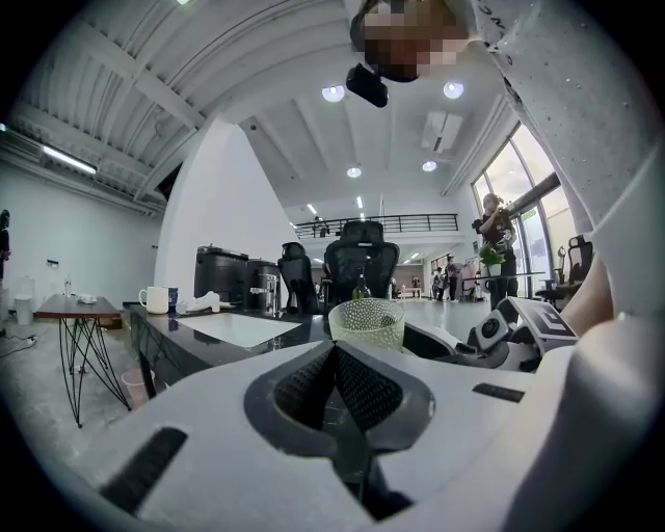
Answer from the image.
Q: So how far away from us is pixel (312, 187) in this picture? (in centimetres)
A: around 611.2 centimetres
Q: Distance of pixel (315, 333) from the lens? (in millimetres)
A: around 410 millimetres
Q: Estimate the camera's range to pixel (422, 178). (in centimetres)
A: around 551.3 centimetres
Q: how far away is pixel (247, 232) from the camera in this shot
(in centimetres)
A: around 225.6 centimetres
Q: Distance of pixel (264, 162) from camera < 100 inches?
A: no
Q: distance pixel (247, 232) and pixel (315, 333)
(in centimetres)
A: around 236.7 centimetres
